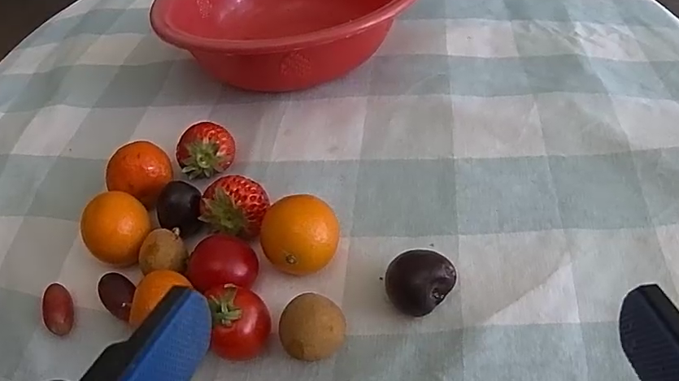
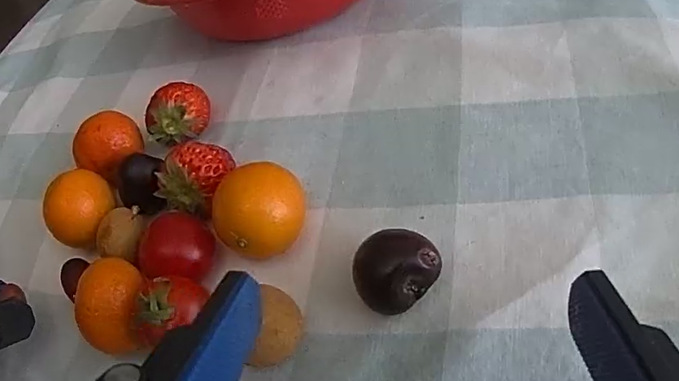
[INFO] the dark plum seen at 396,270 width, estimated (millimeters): 30
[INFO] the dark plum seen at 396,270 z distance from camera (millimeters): 157
